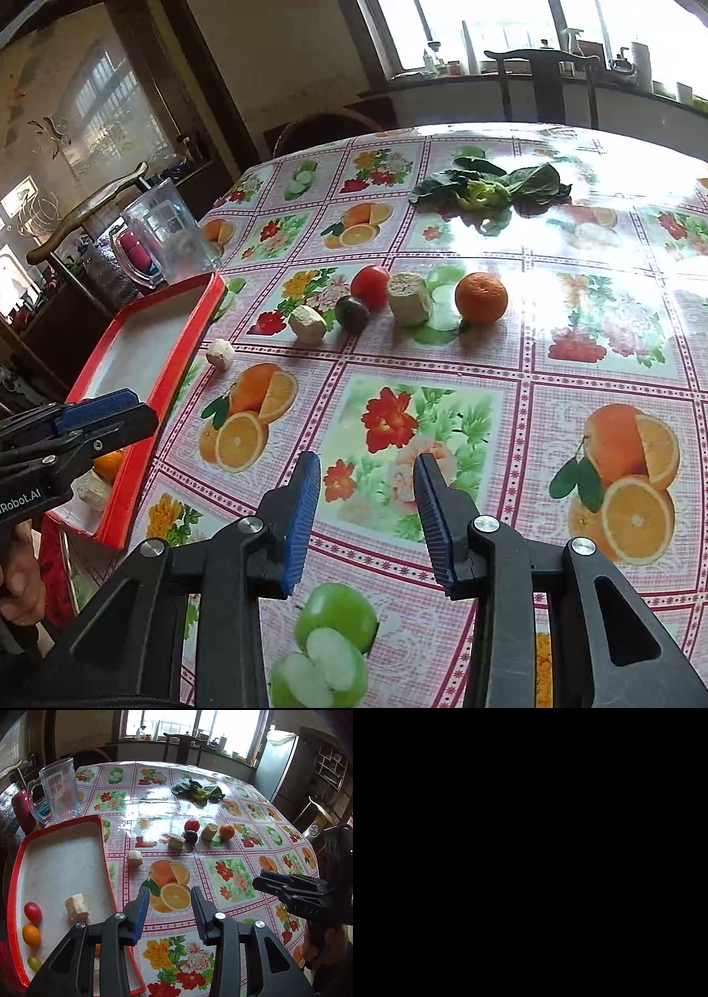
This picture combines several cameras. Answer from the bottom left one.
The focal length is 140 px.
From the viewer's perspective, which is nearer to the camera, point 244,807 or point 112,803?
point 112,803

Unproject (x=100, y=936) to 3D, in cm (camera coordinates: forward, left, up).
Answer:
(6.1, 4.0, -4.6)

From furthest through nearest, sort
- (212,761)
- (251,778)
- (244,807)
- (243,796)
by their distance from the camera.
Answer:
(251,778)
(212,761)
(243,796)
(244,807)

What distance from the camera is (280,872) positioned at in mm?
260

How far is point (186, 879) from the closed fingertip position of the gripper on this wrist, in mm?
87

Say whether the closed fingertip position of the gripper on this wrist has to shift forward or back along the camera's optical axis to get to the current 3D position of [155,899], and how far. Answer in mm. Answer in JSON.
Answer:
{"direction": "forward", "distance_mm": 54}

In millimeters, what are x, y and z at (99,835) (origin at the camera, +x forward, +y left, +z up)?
(234, 135, 37)

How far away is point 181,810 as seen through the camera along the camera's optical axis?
334 mm

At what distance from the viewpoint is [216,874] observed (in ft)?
0.748

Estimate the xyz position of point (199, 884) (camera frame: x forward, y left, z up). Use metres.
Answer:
(0.212, -0.048, -0.046)

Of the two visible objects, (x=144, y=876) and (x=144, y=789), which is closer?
(x=144, y=876)

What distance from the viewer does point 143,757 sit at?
3.993 feet

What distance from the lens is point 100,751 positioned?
1.060 m

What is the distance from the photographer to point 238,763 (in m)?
1.285

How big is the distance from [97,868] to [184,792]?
1.057ft

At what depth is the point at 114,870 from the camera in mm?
203

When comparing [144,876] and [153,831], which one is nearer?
[144,876]

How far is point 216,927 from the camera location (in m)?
0.071

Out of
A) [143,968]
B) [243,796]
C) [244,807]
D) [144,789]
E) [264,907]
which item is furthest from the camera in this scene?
[243,796]

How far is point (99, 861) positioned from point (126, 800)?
203 mm

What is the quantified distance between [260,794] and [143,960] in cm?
75.8

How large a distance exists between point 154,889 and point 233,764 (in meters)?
1.835

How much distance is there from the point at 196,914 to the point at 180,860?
148 mm

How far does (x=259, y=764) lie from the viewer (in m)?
1.208

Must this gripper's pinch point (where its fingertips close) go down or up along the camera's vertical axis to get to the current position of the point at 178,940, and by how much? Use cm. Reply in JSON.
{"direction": "down", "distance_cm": 7.6}

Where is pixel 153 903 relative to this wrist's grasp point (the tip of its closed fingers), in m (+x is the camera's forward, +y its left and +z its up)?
(0.050, 0.022, -0.033)

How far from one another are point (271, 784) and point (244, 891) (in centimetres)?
160.8
